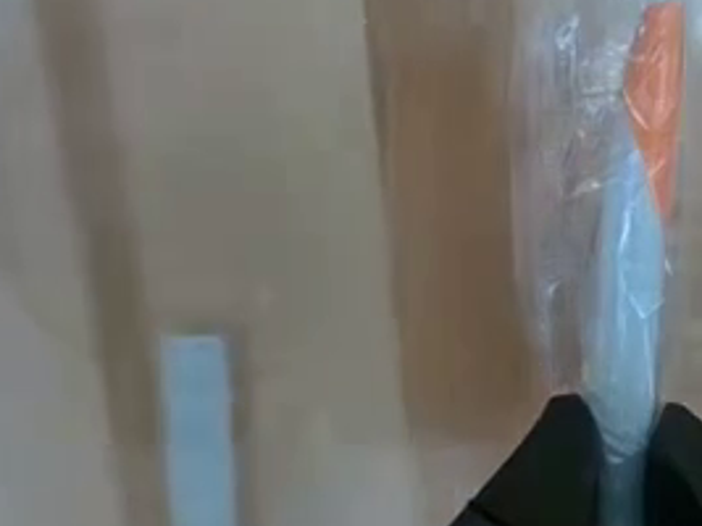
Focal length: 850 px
camera range to pixel (348,301) (m): 0.13
pixel (558,403) camera range (m): 0.10
pixel (124,422) z distance from camera (m): 0.13
camera range to pixel (598,198) (m): 0.12
pixel (521,295) distance to camera (m): 0.13
